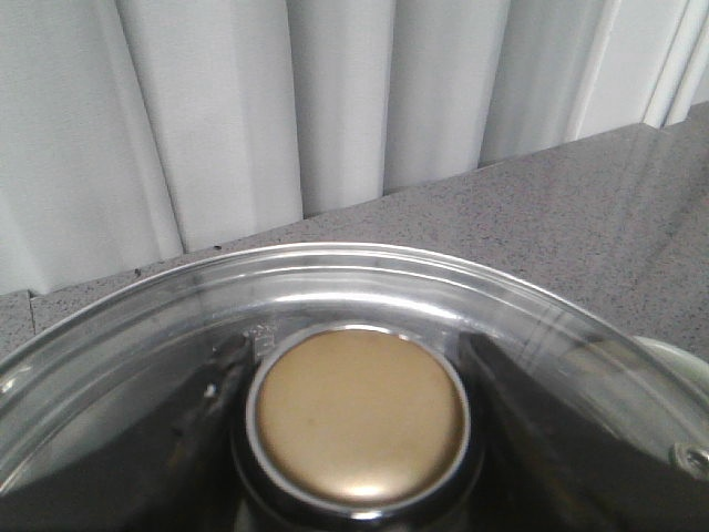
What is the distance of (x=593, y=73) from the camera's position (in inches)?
22.19

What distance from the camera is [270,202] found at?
18.02 inches

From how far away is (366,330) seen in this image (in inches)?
3.72

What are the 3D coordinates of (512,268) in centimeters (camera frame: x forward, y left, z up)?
(42.9, -12.3, -1.9)

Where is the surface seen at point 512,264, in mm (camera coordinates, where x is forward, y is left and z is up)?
(433, -124, -16)

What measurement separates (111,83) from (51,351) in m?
0.231

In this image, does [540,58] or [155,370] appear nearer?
[155,370]

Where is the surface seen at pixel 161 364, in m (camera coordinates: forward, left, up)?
(0.186, 0.066, -0.041)

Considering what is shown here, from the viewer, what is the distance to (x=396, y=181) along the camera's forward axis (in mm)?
542

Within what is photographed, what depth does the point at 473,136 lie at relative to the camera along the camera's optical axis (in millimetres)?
548

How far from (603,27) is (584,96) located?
0.072 metres

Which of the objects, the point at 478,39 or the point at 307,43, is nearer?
the point at 307,43

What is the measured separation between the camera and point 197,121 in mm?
395

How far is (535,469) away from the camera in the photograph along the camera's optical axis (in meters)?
0.063

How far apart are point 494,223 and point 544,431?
1.390 feet

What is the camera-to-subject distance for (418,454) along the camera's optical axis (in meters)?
0.069

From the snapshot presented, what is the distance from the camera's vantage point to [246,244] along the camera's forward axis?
1.430 feet

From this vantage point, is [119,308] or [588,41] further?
[588,41]

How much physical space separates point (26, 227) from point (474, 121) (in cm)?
39.3

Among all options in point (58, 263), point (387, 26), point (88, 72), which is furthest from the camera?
point (387, 26)

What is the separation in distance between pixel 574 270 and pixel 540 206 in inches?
3.59

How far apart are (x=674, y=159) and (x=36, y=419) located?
2.035 ft

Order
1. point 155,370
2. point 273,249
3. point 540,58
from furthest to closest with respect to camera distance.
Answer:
point 540,58, point 273,249, point 155,370
